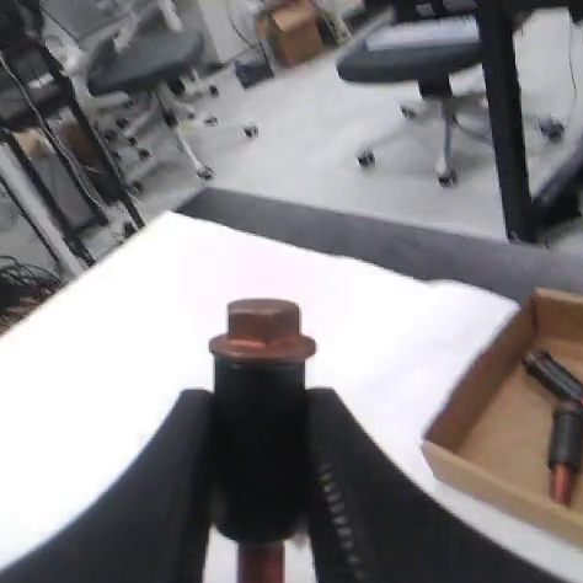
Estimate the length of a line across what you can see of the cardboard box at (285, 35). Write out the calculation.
Real size ~ 30.4 cm
Endpoints: (268, 41), (316, 25)
Apparent size = sqrt((316 - 268)**2 + (41 - 25)**2) = 51 px
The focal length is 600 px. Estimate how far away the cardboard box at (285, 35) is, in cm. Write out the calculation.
Distance = focal length * real size / apparent size = 600 * 30.4 / 51 = 357.6 cm
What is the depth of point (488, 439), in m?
0.448
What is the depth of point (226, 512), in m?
0.108
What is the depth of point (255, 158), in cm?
322.6
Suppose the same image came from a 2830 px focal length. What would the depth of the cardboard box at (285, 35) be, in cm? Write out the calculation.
Distance = focal length * real size / apparent size = 2830 * 30.4 / 51 = 1686.9 cm
